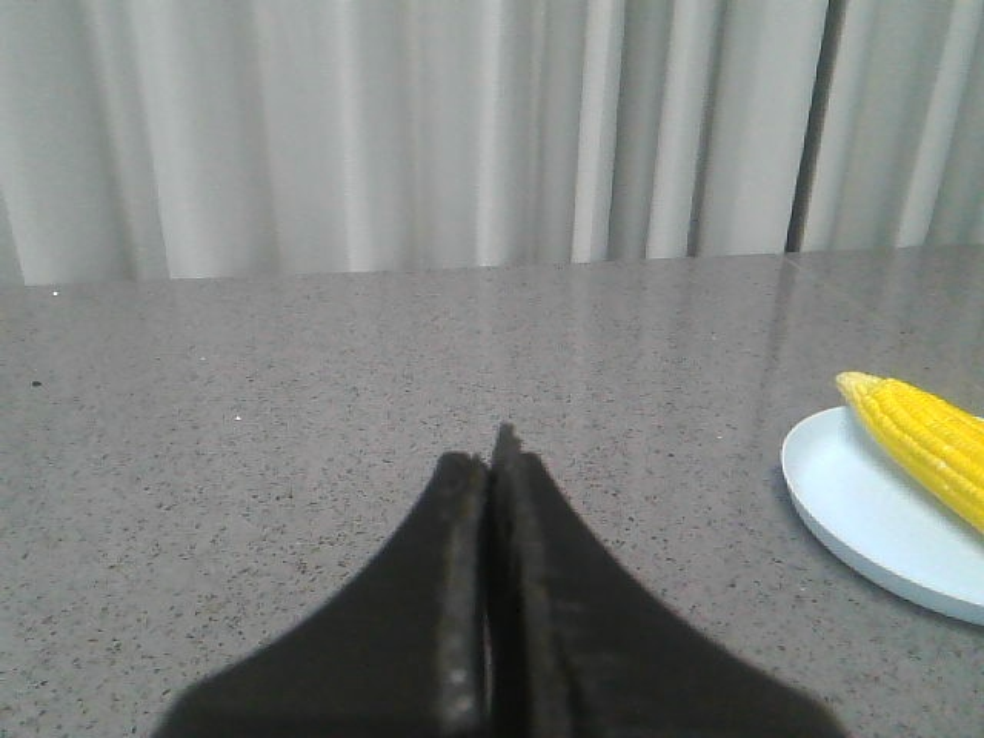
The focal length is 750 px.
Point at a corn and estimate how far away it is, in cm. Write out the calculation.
Position in the image: (934, 438)
Edges: (901, 465), (949, 405)
Size in pixels = √((949 − 901)² + (465 − 405)²) = 77 px
Real size ≈ 4.5 cm
Distance = focal length × real size ÷ size in pixels = 750 × 4.5 ÷ 77 = 43.8 cm
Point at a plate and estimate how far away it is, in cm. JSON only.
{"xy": [858, 503], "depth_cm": 42.7}
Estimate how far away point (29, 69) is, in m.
0.662
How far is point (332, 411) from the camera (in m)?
0.522
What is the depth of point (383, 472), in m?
0.454
